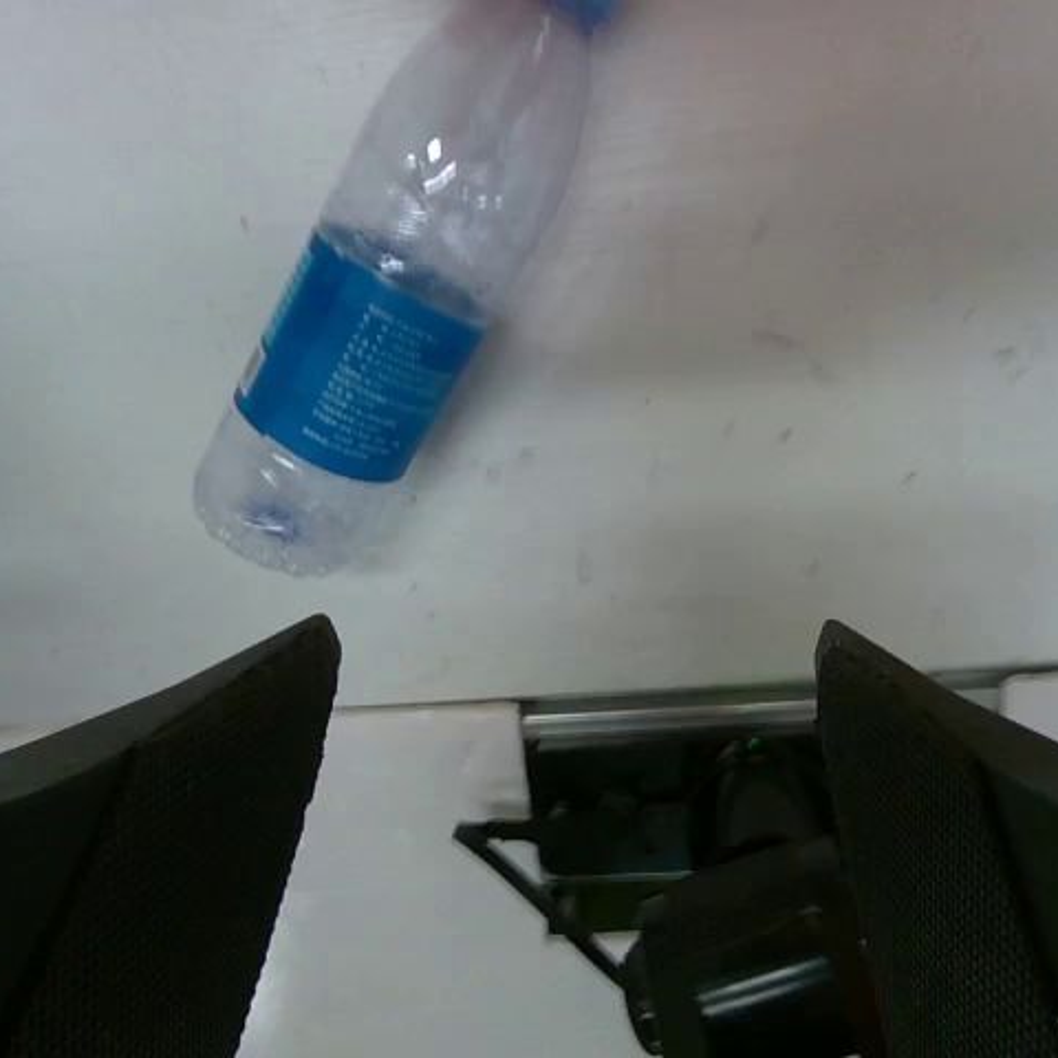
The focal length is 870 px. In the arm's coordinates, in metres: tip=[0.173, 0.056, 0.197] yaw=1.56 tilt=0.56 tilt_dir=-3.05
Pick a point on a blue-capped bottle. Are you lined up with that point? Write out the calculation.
Blue-capped bottle: pixel (446, 197)
Going straight down, the gripper lands at: (628, 419)
Offset right in the image ≈ -0.054 m
Offset up in the image ≈ 0.077 m
Image right, in the arm's axes = (cos(yaw), sin(yaw)) = (cos(1.56), sin(1.56)) = (0.011, 1.000)
Image up, in the arm's axes = (-sin(yaw), cos(yaw)) = (-1.000, 0.011)
Move = offset right · image right + offset up · image up = -0.054 · (0.011, 1.000) + 0.077 · (-1.000, 0.011) = (-0.078, -0.053) m
New position = tip + move = (0.173, 0.056) + (-0.078, -0.053) = (0.095, 0.003) m
Length of the move = √((-0.078)² + (-0.053)²) = 0.094 m
Lined up (within 0.02 m)? 0.094 ≥ 0.02, so no
